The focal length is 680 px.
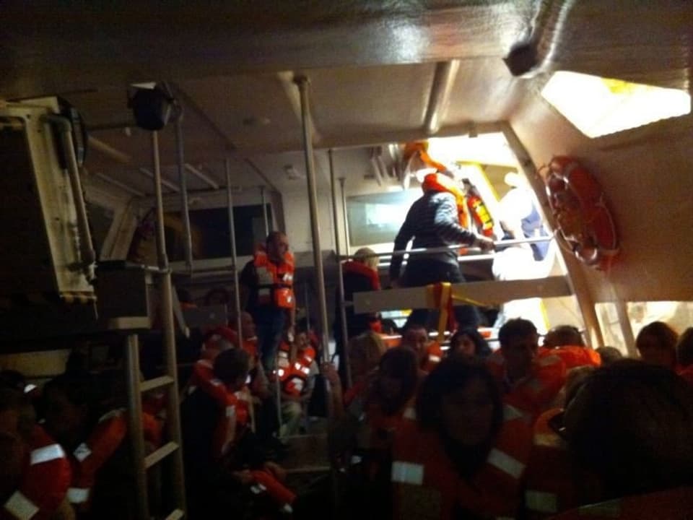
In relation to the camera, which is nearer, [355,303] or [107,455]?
[107,455]

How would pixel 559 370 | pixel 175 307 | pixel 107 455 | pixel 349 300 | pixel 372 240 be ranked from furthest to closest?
1. pixel 372 240
2. pixel 349 300
3. pixel 175 307
4. pixel 559 370
5. pixel 107 455

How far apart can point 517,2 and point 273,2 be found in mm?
680

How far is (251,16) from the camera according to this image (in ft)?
6.18

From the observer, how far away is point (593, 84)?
12.0ft

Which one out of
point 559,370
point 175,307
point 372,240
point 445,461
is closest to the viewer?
point 445,461

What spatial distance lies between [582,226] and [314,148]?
181 centimetres

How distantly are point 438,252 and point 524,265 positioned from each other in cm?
119

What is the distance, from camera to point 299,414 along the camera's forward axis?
5.13 m

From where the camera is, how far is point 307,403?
518 centimetres

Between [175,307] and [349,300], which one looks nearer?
[175,307]

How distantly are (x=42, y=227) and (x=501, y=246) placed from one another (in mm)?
3418

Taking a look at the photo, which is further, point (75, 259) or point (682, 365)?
point (682, 365)

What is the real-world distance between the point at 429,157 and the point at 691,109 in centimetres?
225

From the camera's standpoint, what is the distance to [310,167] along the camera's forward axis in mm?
3336

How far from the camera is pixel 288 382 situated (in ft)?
17.5

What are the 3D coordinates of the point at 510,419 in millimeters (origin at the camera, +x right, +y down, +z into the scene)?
(504, 491, 2076)

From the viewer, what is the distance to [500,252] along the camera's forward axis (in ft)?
17.7

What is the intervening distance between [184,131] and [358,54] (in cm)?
227

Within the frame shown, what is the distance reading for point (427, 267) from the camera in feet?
14.7

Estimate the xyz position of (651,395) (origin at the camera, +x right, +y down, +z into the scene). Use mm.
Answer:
(685, 304, 1518)

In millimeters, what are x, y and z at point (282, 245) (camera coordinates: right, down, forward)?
(-474, -104, 5012)

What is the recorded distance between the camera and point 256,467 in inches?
145
